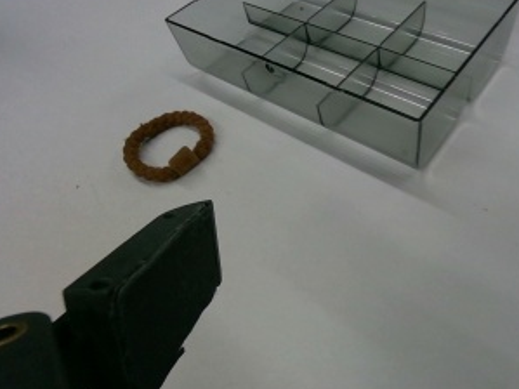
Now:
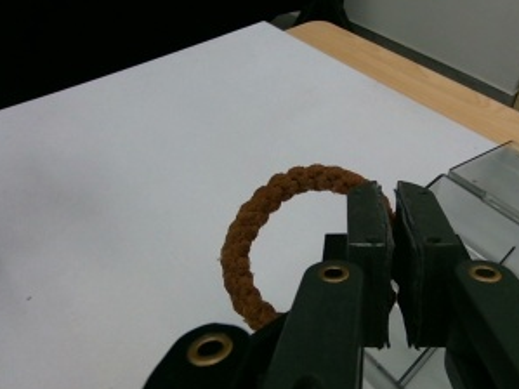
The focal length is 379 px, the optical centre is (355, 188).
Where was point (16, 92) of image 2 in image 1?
out of view
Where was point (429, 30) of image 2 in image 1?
out of view
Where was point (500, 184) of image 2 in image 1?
out of view
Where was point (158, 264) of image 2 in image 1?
[72, 70]
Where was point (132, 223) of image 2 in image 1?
[45, 51]
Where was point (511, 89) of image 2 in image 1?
out of view
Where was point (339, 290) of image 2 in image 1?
on the gripper
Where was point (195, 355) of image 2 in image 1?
on the gripper
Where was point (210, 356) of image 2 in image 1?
on the gripper
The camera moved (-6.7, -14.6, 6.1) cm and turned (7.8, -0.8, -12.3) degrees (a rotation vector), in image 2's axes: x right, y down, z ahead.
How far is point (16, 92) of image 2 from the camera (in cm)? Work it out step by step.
Same point in image 1: out of view, so can't triangulate
Estimated depth ≈ 69.3 cm
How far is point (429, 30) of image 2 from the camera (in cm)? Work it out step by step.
Same point in image 1: out of view, so can't triangulate
Estimated depth ≈ 148.6 cm
